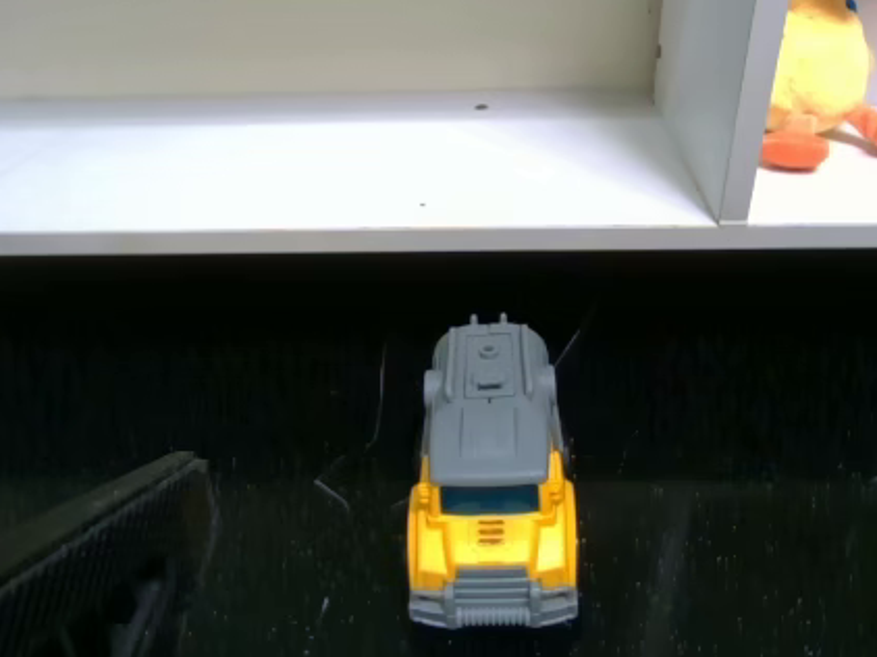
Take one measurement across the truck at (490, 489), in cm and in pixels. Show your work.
Actual size ≈ 10.8 cm
Opposite edges: (487, 325), (494, 624)
Apparent size = √((494 − 487)² + (624 − 325)²) = 299 px
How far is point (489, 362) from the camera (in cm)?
25.4
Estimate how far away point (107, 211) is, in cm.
32.0
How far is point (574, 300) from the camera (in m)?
0.411
